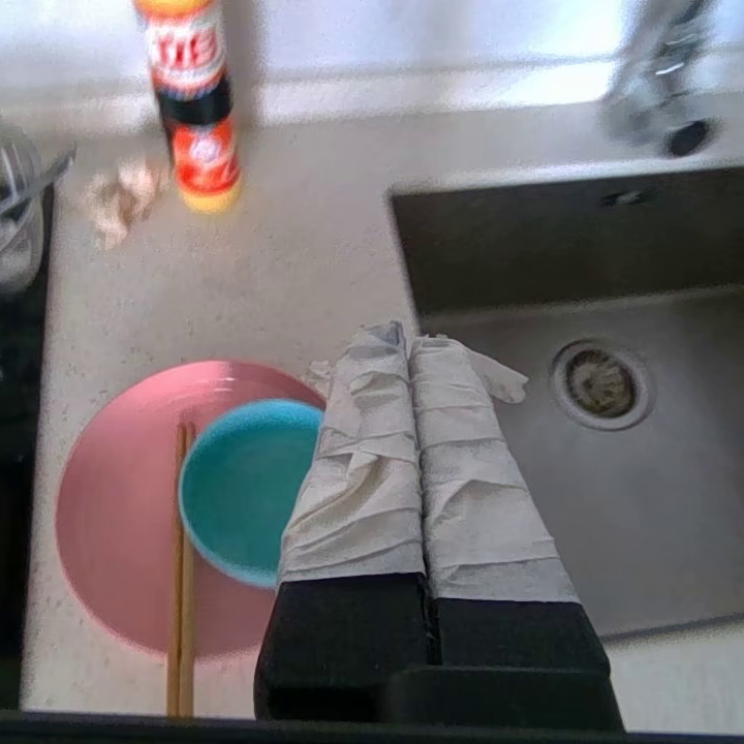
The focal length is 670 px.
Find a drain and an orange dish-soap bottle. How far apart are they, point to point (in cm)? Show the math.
Drain: at (597, 370), depth ~ 77.4 cm
Orange dish-soap bottle: at (212, 151), depth ~ 52.7 cm
Offset across the image ~ 43.3 cm
Depth offset = 77.4 - 52.7 = 24.7 cm
Distance = sqrt(offset across the image**2 + depth offset**2) = sqrt(43.3**2 + 24.7**2) = 49.8 cm
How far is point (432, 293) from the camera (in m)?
0.75
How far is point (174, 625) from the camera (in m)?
0.40
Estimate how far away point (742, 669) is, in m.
0.42
